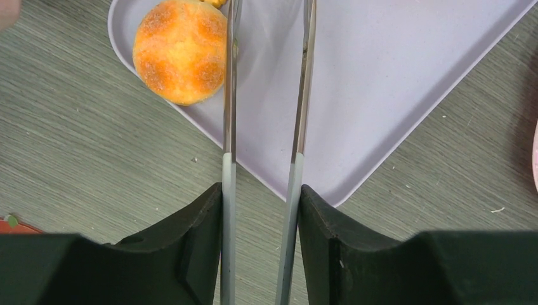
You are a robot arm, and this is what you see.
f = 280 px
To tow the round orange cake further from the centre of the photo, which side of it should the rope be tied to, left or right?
Left
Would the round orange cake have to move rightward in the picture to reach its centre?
Yes
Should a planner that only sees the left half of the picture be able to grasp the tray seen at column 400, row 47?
No
